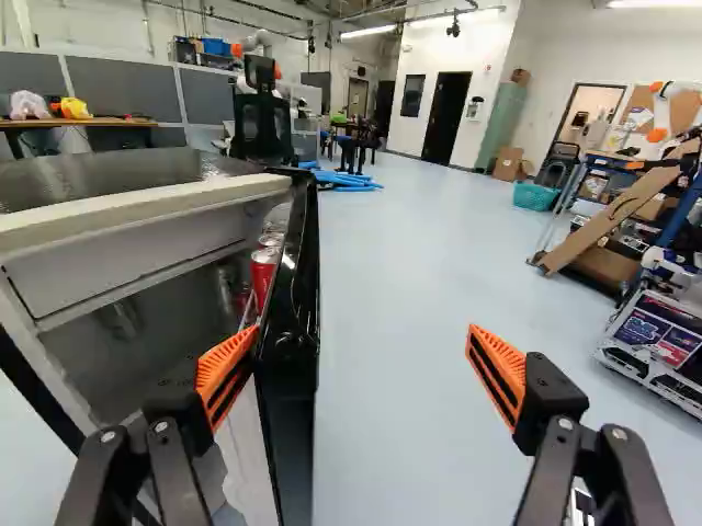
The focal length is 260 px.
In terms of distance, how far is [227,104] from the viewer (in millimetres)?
2807

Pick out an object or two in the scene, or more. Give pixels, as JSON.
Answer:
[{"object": "red can", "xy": [263, 274]}]

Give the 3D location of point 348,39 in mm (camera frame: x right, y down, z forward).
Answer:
(-342, -6093, 6755)

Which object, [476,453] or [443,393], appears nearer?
[476,453]

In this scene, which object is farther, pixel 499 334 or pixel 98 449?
pixel 499 334

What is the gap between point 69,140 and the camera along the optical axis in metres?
2.116

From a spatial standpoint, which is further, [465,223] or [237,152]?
[465,223]

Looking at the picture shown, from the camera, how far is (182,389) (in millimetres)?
112

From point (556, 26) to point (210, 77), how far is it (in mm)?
6467

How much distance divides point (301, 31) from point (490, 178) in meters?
5.821

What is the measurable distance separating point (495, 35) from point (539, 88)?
1.401m

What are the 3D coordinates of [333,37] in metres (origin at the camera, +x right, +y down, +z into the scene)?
(-0.692, -5.967, 6.550)

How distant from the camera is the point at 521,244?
262.2cm

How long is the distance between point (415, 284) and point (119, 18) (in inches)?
269.37

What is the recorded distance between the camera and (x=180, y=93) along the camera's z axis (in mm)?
2473

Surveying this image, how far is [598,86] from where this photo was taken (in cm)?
481.6

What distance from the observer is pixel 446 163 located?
6719 mm

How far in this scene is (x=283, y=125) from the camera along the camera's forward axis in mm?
1867
